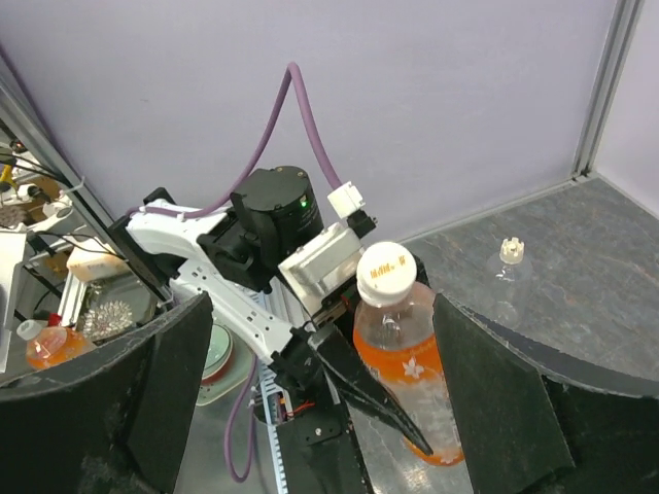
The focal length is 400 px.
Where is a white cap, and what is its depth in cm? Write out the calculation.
Location: (387, 267)
Endpoints: (386, 242), (386, 305)
Span in pixels = 305 - 242 = 63 px
Actual span ≈ 3.3 cm
Distance from the camera = focal length · actual span / span in pixels = 400 · 3.3 / 63 = 21.0 cm
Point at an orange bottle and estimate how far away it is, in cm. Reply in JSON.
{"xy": [394, 331], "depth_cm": 22.0}
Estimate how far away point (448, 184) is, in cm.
90.9
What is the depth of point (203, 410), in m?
0.716
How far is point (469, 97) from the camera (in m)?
0.774
